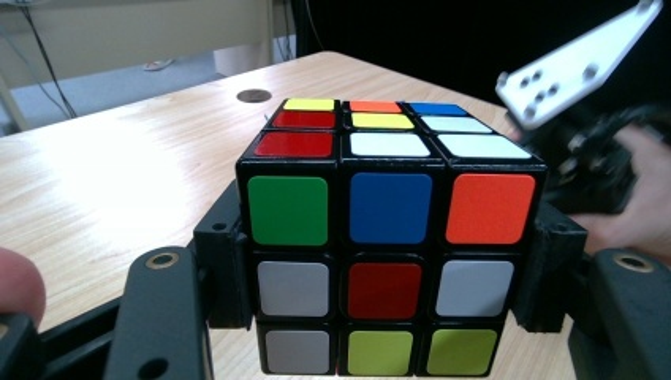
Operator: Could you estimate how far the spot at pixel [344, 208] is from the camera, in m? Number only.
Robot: 0.070
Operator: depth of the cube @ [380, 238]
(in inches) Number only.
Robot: 2.9
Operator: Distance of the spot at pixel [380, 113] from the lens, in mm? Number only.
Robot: 98
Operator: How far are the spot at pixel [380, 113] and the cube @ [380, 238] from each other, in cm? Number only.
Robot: 4.1
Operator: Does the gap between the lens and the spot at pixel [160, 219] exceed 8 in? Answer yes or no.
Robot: yes
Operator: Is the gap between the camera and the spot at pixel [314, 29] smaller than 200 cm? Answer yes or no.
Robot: yes
